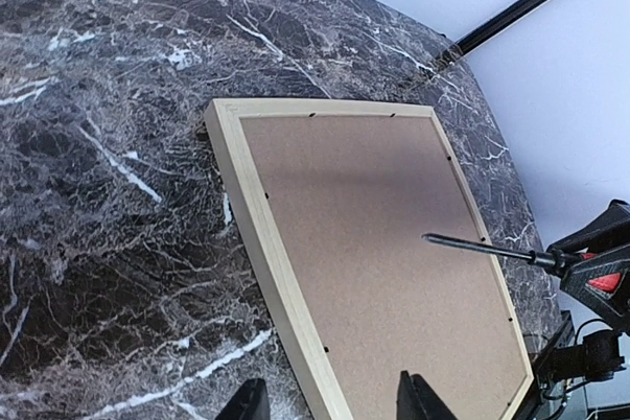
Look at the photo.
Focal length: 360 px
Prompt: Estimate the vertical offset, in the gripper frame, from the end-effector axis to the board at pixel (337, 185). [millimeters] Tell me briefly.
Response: It's 31 mm down.

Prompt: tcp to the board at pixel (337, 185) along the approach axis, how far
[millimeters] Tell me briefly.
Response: Still 243 mm.

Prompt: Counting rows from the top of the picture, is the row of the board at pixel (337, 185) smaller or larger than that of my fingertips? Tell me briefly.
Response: The row number is smaller for the board at pixel (337, 185).

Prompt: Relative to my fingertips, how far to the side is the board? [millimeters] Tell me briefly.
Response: Roughly 8 mm to the right for the board.

